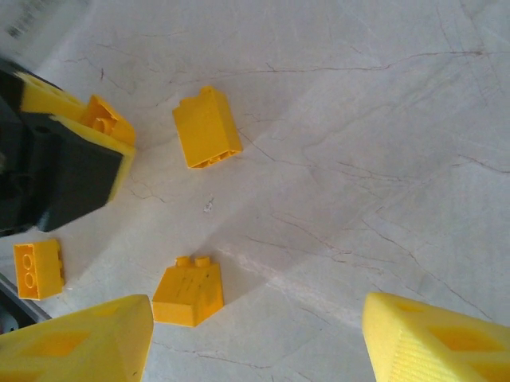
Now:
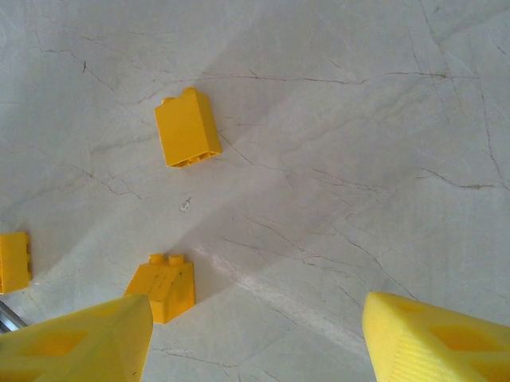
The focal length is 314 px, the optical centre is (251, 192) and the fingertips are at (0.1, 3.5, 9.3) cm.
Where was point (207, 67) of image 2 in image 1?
[223, 64]
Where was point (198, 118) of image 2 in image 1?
[217, 117]
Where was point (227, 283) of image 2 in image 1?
[255, 284]
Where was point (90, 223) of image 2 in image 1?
[116, 228]
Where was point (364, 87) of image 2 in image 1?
[390, 72]
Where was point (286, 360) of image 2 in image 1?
[320, 360]
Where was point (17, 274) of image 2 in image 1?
[51, 280]
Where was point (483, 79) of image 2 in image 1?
out of view
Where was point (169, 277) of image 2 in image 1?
[196, 279]
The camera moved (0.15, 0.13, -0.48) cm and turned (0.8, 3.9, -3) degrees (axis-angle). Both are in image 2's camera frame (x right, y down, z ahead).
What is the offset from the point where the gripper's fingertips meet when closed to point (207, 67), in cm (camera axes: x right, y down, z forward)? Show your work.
Same point in image 1: (223, 64)
Lens distortion: small
Without the rotation = (223, 64) rotated by (-0.8, -3.9, 3) degrees = (208, 66)
Shift in x = 208 − 207 = 1 px, too small to triangulate
Estimated depth ≈ 19.7 cm
Right of the camera = (x − centre x) × depth / focal length = (207 − 251) × 19.7 / 314 = -2.8 cm
Down from the camera = (y − centre y) × depth / focal length = (67 − 192) × 19.7 / 314 = -7.8 cm
Offset = (right, down, depth) − fingertips = (-2.8, -7.8, 19.7) − (0.1, 3.5, 9.3) = (-2.9, -11.3, 10.4) cm
Is that point where the fingertips would close? no
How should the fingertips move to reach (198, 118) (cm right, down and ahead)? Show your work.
Same point in image 1: (217, 117)
Lens distortion: small
Without the rotation = (217, 117) rotated by (-0.8, -3.9, 3) degrees = (199, 119)
Shift in x = 199 − 198 = 1 px, too small to triangulate
Estimated depth ≈ 18.2 cm
Right of the camera = (x − centre x) × depth / focal length = (198 − 251) × 18.2 / 314 = -3.1 cm
Down from the camera = (y − centre y) × depth / focal length = (118 − 192) × 18.2 / 314 = -4.3 cm
Offset = (right, down, depth) − fingertips = (-3.1, -4.3, 18.2) − (0.1, 3.5, 9.3) = (-3.2, -7.8, 8.9) cm
Is that point where the fingertips would close? no
